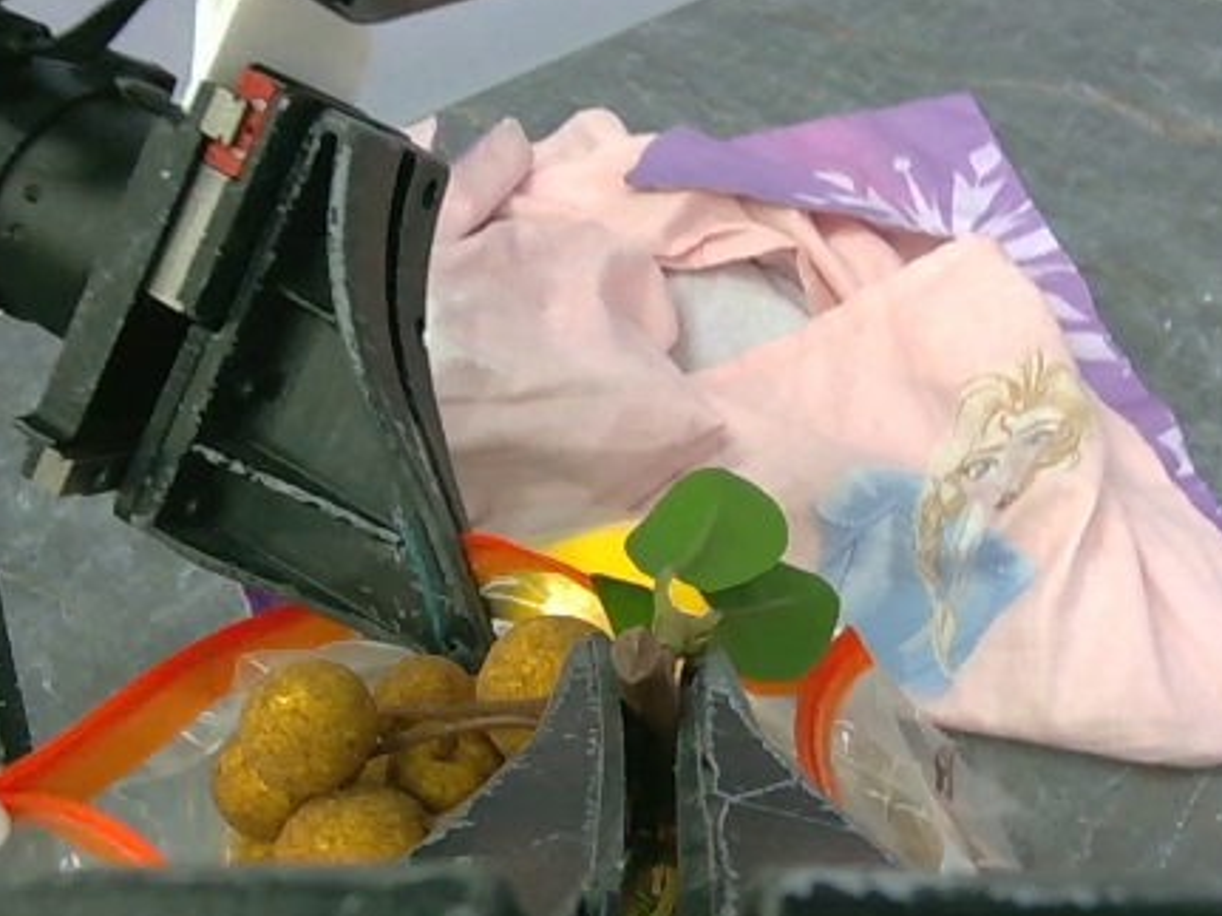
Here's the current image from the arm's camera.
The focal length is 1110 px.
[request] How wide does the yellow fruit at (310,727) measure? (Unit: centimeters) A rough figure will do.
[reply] 2cm
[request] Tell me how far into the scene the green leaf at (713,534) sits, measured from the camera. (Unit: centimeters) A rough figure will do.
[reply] 17cm
